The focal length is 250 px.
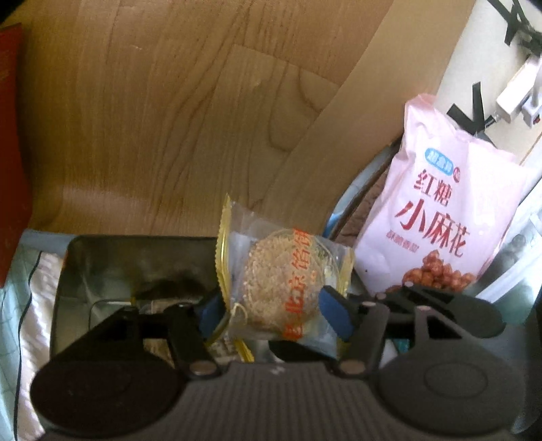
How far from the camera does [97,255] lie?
122 millimetres

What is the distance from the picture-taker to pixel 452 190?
0.191 m

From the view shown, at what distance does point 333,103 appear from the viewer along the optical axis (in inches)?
7.27

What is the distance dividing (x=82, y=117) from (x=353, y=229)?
32.3cm

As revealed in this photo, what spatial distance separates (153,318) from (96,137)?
0.557 feet

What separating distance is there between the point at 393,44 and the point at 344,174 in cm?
14.9

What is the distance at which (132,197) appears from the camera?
8.71 inches

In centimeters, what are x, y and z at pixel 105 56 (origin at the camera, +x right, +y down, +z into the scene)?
(-12.1, -12.3, 11.2)

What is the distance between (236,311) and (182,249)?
0.051 metres

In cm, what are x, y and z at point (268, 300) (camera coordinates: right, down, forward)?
(-0.5, 3.8, 13.5)

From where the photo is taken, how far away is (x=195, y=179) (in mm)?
231

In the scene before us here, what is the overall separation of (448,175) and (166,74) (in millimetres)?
246

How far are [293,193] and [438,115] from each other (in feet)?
0.571

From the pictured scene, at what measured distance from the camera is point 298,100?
18.0cm

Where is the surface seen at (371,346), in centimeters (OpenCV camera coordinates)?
(2.8, 3.4, 6.6)

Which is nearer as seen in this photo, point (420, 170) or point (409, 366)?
point (409, 366)

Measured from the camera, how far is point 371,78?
6.52 inches

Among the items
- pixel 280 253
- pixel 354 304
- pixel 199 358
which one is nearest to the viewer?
pixel 199 358

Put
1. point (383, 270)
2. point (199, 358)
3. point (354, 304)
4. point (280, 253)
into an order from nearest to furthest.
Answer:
point (199, 358)
point (354, 304)
point (280, 253)
point (383, 270)

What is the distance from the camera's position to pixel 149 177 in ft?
0.696

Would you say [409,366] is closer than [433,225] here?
Yes

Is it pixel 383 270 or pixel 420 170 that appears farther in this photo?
pixel 383 270

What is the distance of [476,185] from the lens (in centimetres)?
19.5
